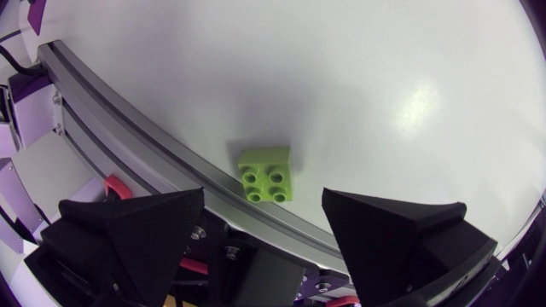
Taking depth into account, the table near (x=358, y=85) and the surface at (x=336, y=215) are 0.072 metres apart.
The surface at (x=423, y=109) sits 0.094 metres from the camera.
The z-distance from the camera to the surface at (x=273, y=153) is 0.121 metres.
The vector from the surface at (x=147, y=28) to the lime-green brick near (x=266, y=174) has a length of 0.133 metres.
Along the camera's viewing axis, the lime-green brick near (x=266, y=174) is 0.114 metres out.
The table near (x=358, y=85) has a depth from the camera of 0.099 metres.
